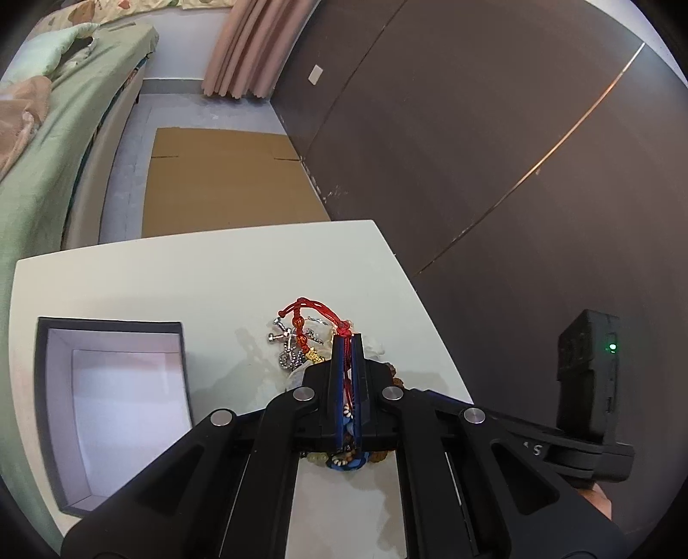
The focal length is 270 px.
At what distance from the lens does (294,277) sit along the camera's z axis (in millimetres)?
254

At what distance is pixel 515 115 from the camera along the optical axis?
44.5 centimetres

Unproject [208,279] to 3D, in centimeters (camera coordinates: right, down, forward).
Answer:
(-11.8, 0.3, 20.9)

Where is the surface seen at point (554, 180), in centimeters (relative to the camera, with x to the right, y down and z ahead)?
(45.8, -20.9, 41.4)

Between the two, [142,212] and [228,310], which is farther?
[142,212]

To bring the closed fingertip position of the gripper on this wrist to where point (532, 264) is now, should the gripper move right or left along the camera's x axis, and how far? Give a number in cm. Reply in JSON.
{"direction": "right", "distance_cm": 42.2}

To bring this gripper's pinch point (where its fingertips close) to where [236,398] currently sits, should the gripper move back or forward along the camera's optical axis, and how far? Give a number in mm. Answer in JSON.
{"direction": "forward", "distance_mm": 41}

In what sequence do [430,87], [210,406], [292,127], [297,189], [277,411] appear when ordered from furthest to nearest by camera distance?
[292,127] → [297,189] → [430,87] → [210,406] → [277,411]

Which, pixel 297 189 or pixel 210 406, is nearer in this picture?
pixel 210 406

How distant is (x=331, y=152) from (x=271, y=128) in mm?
515

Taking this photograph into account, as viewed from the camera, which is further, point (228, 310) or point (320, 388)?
point (228, 310)

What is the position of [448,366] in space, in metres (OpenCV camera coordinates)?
(0.123, 0.106, 0.283)

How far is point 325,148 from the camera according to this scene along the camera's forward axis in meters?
1.011

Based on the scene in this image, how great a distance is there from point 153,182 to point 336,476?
99.5cm

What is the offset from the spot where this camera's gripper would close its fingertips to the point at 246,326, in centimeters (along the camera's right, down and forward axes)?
(-8.1, 0.7, 7.5)

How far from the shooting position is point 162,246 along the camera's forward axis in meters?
0.198

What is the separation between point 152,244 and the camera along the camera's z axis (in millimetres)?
194

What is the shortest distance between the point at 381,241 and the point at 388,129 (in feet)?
1.951

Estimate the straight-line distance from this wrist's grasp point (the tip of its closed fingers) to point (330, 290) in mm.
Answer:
138

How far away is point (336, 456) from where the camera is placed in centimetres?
16.4

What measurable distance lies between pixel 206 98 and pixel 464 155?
1424 mm

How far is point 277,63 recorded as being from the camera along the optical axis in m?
1.099

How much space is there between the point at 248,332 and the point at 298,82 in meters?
1.421

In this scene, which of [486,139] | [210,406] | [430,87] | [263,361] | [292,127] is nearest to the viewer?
[210,406]

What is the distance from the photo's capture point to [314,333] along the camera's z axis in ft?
0.725

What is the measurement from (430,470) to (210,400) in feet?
0.557

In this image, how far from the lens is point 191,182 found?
2.620 ft
